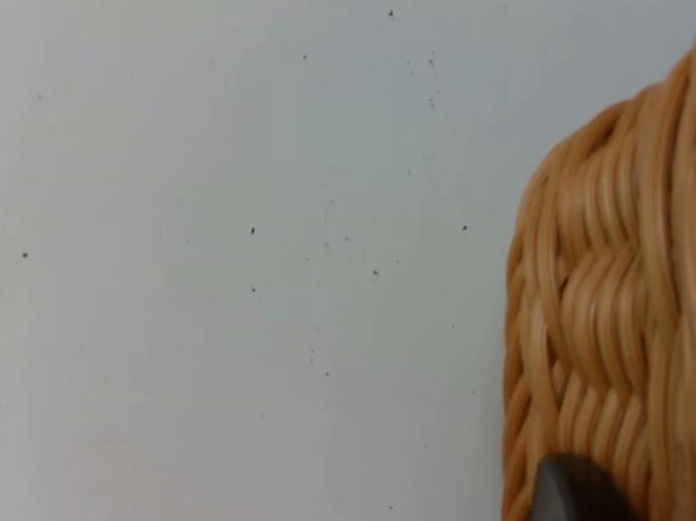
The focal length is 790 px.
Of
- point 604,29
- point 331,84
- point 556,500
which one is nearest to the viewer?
point 556,500

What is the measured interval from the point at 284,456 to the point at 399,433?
0.034 metres

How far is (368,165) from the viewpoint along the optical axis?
0.210 m

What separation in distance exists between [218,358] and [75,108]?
6.6cm

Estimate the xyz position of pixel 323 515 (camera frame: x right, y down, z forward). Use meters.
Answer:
(-0.006, 0.067, 0.207)

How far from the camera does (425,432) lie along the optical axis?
220 millimetres

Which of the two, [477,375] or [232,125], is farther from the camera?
[477,375]

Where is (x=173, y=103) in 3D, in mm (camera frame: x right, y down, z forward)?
(-41, -37, 188)

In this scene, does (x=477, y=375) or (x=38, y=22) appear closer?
(x=38, y=22)

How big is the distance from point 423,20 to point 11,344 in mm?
133

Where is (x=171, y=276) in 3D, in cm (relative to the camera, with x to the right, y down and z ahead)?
(-4.2, 0.4, 18.7)

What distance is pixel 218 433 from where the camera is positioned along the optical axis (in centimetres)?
19.3

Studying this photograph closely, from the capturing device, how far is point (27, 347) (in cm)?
17.3

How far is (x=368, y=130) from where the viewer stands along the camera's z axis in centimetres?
21.0

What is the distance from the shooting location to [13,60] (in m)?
0.172

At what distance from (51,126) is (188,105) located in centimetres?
3.2

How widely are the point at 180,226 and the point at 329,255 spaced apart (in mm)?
40

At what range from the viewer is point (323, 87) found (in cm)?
20.4

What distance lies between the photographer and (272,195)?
0.198m

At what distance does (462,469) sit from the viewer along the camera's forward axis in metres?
0.226

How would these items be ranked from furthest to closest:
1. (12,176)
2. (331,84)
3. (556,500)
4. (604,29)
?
(604,29), (331,84), (12,176), (556,500)

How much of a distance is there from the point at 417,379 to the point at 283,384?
40mm
